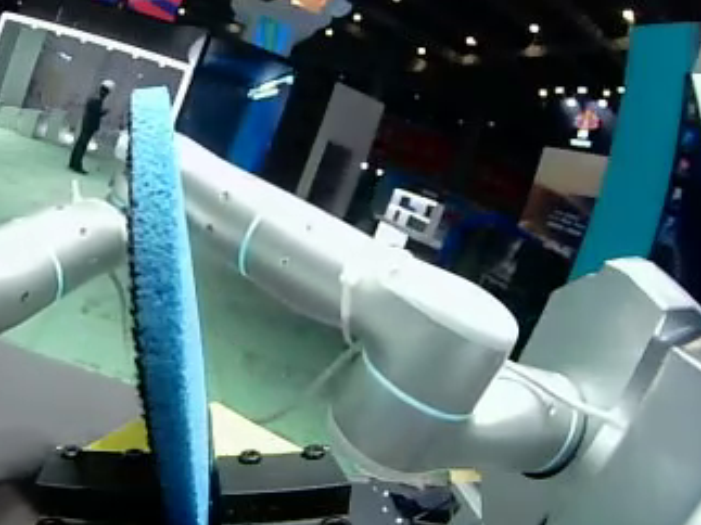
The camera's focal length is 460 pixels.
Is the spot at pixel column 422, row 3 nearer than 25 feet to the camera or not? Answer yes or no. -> yes
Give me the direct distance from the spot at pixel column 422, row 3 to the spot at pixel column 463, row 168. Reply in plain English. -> I'd say 8.3 feet.
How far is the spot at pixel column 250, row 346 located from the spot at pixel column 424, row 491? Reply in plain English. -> About 5.6 feet, straight-line.
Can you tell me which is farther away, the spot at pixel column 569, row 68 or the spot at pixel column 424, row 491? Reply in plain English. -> My answer is the spot at pixel column 569, row 68.
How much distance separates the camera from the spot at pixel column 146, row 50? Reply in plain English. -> Approximately 19.2 feet.
